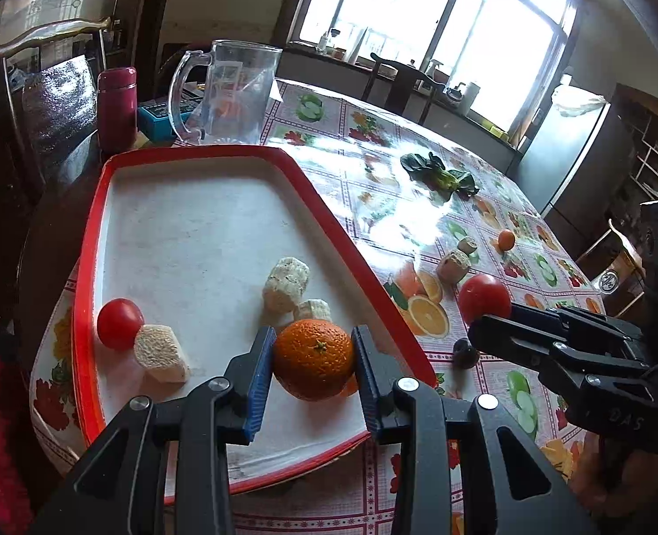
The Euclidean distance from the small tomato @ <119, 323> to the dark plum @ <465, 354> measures 25.3 cm.
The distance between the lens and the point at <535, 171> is 133.2 cm.
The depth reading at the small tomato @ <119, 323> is 11.7 cm.
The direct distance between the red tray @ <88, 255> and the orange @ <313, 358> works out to 16.9 cm.
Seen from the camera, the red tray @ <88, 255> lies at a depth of 13.3 cm.
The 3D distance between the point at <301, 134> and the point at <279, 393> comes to 38.3 cm.
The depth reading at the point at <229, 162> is 27.8 cm.
